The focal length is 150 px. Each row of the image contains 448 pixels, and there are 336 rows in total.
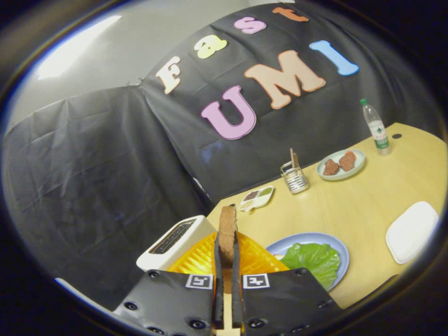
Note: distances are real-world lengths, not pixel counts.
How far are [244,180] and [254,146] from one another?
27.4cm

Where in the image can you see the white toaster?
(173,243)

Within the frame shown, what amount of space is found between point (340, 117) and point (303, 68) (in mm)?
369

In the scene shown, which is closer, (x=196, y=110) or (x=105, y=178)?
(x=105, y=178)

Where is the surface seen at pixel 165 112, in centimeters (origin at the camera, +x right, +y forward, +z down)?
(-47.7, 111.7, -52.7)

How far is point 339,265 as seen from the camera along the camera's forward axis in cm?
14.3

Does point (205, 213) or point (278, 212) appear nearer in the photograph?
point (278, 212)

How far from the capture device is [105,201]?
58.0 centimetres

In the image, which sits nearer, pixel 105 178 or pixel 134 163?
pixel 105 178

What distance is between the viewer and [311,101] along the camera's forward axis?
0.650 metres

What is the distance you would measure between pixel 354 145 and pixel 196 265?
0.943 metres

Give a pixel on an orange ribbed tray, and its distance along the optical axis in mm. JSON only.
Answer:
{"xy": [202, 261], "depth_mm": 85}

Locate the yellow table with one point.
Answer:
[361,205]

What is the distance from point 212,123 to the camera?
99.1 cm

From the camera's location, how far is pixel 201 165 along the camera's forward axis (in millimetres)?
1095

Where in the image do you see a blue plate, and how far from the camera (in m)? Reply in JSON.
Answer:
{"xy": [337, 247], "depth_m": 0.186}

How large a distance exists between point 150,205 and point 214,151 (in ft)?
1.880

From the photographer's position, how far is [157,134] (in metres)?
1.074

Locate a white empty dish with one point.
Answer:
[412, 231]

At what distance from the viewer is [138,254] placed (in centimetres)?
54.4

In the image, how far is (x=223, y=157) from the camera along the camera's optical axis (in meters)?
1.018

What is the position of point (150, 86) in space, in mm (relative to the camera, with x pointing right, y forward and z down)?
(-687, 1110, -870)

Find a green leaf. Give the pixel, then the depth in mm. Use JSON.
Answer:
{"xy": [314, 261], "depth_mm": 183}
